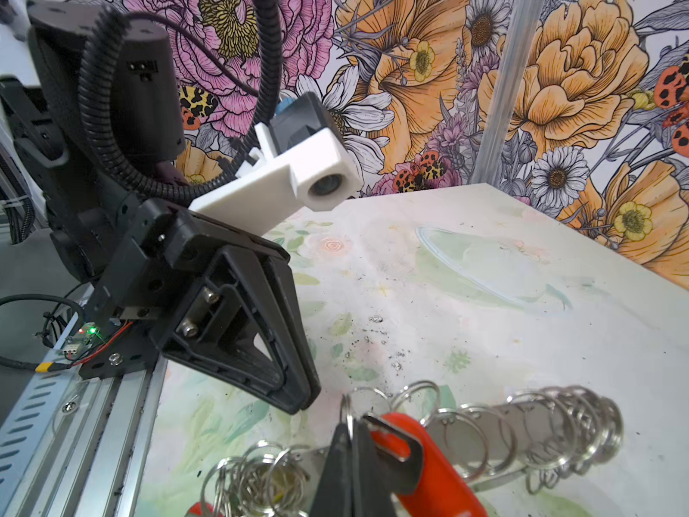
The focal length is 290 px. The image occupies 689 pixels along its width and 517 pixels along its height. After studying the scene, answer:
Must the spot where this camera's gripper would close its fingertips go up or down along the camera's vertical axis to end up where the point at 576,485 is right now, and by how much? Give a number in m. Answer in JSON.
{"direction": "down", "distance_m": 0.115}

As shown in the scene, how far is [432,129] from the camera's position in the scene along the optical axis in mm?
718

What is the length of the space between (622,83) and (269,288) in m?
0.69

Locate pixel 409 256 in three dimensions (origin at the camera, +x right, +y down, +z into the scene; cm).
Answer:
(11.0, -0.1, 48.8)

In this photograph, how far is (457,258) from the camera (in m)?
0.48

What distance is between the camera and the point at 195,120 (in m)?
0.58

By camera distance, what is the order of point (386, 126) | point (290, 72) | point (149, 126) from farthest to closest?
1. point (386, 126)
2. point (290, 72)
3. point (149, 126)

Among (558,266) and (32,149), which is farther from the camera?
(558,266)

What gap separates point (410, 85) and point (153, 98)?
0.61m

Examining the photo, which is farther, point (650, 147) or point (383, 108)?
point (383, 108)

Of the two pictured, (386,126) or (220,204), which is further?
(386,126)

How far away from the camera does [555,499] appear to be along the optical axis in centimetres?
21.2

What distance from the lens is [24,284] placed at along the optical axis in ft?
1.42

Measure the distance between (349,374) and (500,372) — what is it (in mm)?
164

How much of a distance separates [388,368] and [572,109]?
62.7 centimetres

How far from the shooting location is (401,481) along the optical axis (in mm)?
82

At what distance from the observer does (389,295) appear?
1.333 feet

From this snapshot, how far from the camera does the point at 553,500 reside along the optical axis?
8.35 inches

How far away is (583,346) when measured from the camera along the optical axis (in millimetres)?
332

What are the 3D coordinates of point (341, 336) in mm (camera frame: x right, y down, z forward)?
(-3, 89, 347)

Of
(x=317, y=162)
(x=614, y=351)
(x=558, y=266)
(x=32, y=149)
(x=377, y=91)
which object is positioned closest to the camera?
(x=317, y=162)

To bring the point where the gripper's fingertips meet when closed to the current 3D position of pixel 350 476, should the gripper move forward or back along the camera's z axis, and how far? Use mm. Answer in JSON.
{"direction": "back", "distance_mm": 26}

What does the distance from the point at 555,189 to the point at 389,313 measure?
0.52 meters

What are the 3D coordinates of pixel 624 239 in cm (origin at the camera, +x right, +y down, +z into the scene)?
(51.1, -3.3, 51.8)

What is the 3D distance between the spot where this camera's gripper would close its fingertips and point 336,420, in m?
0.19

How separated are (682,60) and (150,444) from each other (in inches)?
31.88

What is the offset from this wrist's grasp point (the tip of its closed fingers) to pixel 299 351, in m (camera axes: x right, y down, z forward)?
(-0.025, -0.009, 0.058)
